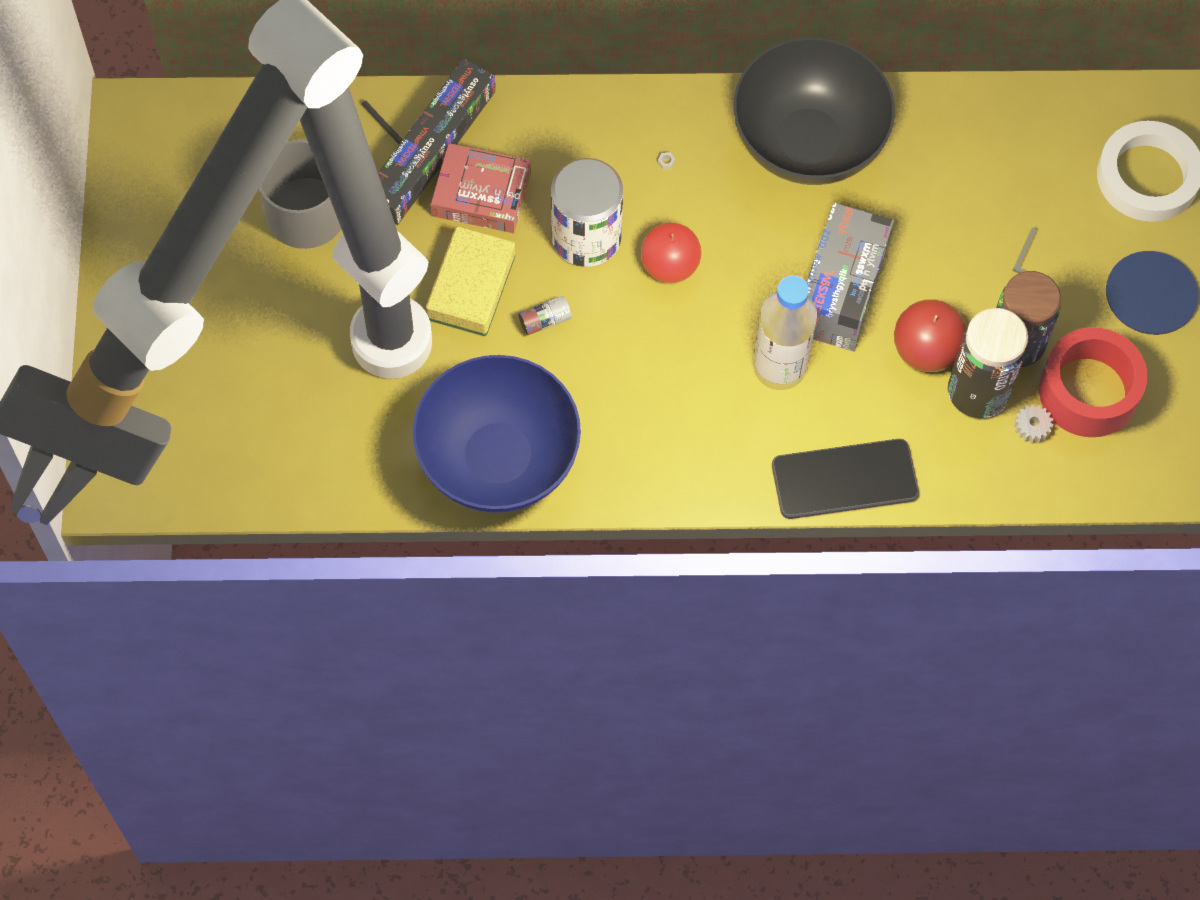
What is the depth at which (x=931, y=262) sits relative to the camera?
2798 mm

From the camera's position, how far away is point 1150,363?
9.037ft

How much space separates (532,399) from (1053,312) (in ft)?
1.753

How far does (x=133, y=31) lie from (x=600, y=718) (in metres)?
1.474

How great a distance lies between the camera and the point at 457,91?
2.833 meters

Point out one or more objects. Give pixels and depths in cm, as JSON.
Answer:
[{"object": "battery", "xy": [544, 315], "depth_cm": 274.1}, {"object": "can", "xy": [586, 212], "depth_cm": 269.2}]

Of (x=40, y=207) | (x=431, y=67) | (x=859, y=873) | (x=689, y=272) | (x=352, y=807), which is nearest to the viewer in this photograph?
(x=40, y=207)

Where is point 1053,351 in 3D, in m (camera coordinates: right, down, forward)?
(0.464, -0.101, 2.705)

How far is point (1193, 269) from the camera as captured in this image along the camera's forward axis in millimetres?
2798

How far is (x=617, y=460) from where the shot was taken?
2705mm

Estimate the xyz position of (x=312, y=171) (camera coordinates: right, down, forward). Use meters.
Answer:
(-0.306, -0.296, 2.811)

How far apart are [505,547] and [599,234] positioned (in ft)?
2.638

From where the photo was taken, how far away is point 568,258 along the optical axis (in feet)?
9.120

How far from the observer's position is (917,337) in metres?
2.693

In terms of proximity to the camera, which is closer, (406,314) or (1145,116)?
(406,314)

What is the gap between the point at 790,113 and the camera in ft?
9.392

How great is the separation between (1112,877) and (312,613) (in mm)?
1286

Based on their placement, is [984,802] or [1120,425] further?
[984,802]
